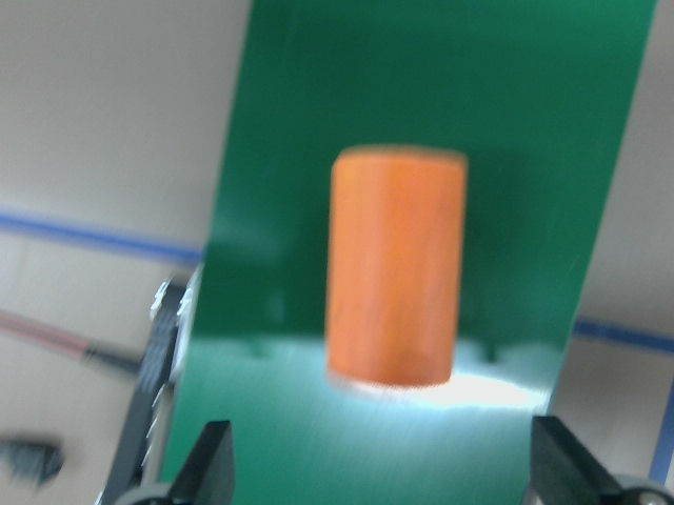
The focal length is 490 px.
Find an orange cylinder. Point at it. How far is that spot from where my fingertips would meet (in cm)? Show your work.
Where the fingertips would meet: at (377, 429), depth ≈ 16.0 cm
Orange cylinder: at (398, 197), depth ≈ 17.4 cm
Forward = object depth − fingertip depth = 17.4 − 16.0 = 1.4 cm
Right of the fingertips ≈ 0.8 cm
Down from the fingertips ≈ -7.8 cm
Distance = √(forward² + right² + down²) = √(1.4² + 0.8² + (-7.8)²) = 8.0 cm
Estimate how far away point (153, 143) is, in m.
0.294
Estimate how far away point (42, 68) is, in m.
0.296
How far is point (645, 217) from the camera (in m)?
0.267
